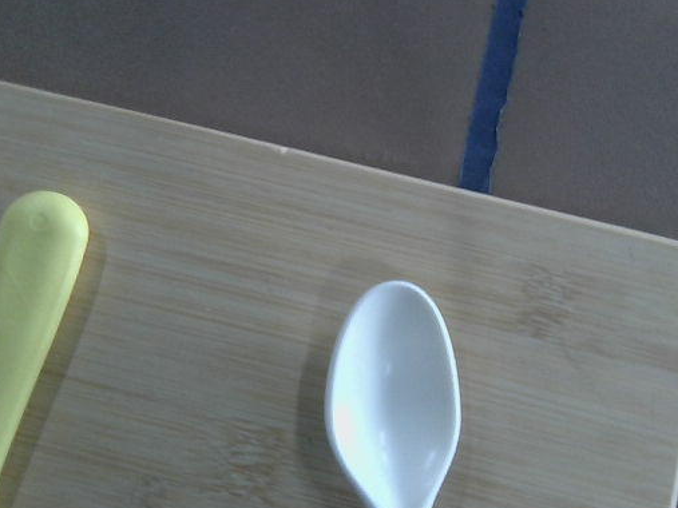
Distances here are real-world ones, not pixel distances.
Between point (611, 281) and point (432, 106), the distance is 7 centimeters.
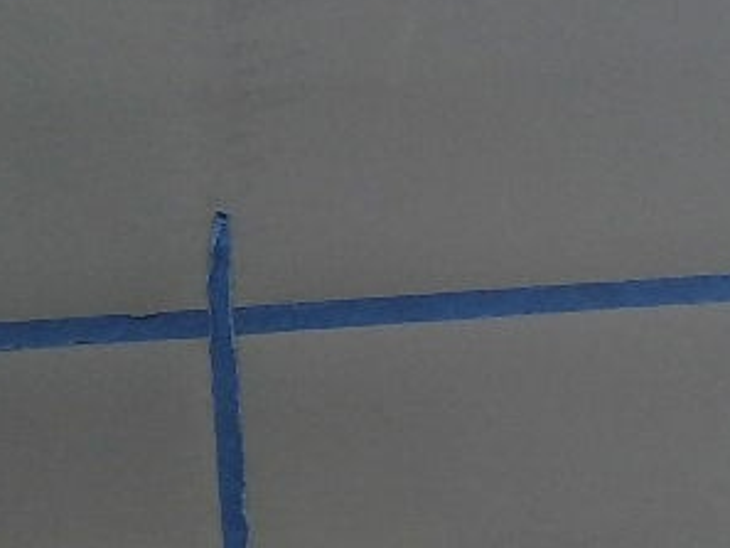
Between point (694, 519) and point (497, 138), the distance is 15 centimeters.
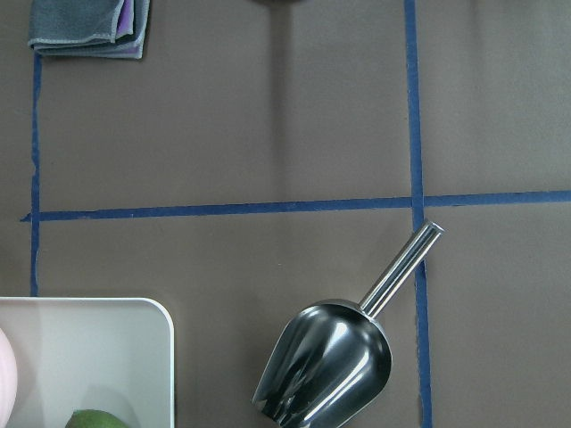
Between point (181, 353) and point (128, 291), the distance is 9 centimeters.
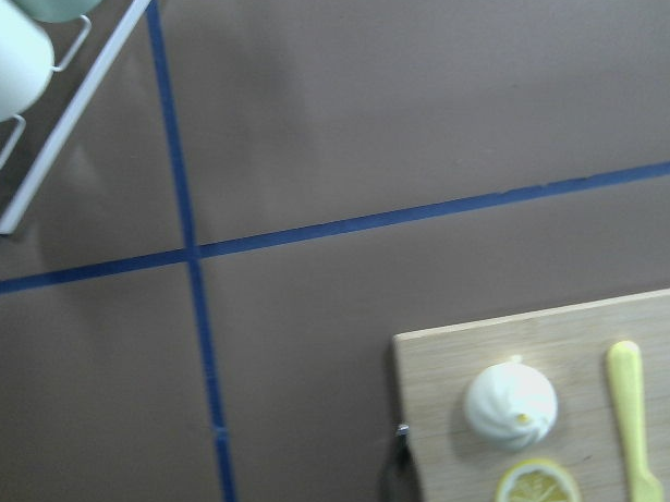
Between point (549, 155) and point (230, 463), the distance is 33 centimeters.
